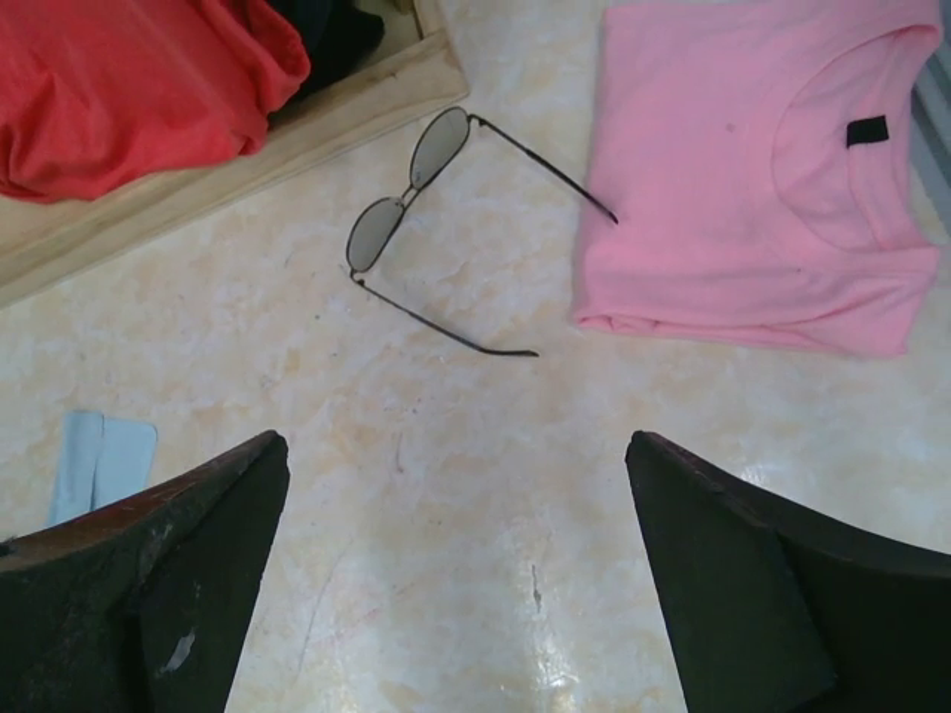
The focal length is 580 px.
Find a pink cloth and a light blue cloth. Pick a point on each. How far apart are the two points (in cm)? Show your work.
Pink cloth: at (764, 233), depth ≈ 33.9 cm
Light blue cloth: at (107, 453), depth ≈ 46.1 cm
Gap across the image ≈ 48.7 cm
Depth gap = 46.1 - 33.9 = 12.2 cm
Distance = sqrt(gap across the image^2 + depth gap^2) = sqrt(48.7^2 + 12.2^2) = 50.2 cm
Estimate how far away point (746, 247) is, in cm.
34.0
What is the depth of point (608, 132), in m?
0.376
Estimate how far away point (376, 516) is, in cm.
38.8
